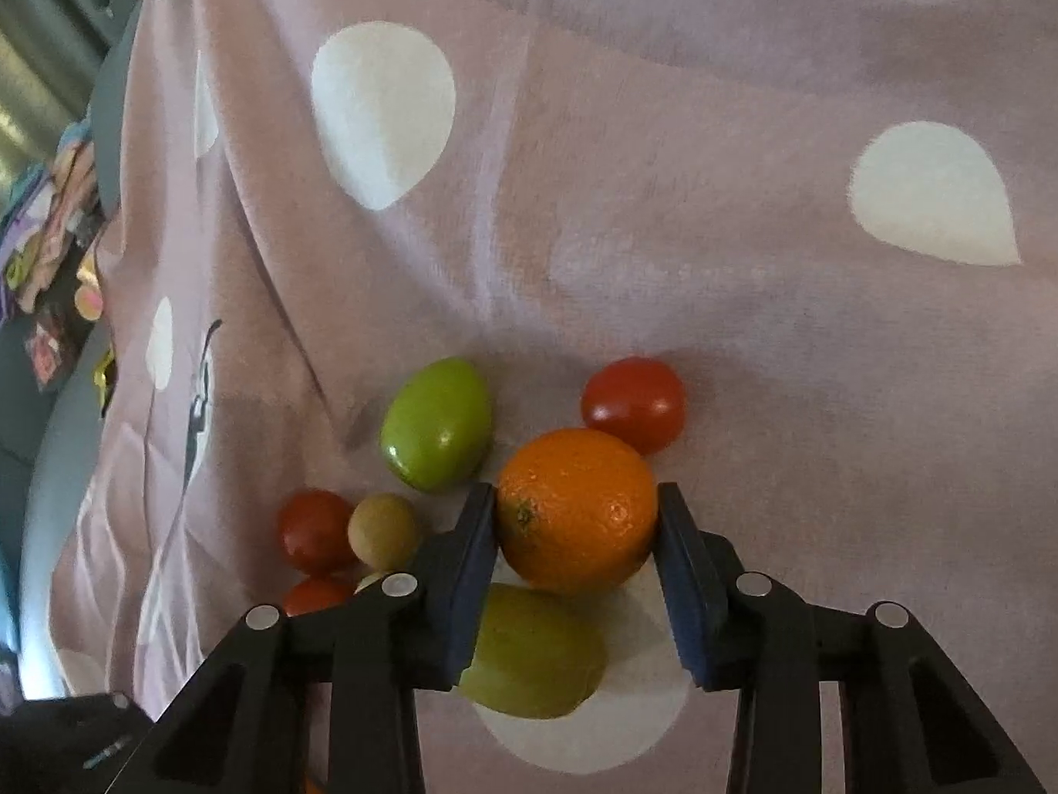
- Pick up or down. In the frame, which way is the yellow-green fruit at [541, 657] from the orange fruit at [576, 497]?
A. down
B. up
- A.
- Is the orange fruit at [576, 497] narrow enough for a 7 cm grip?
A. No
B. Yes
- B.
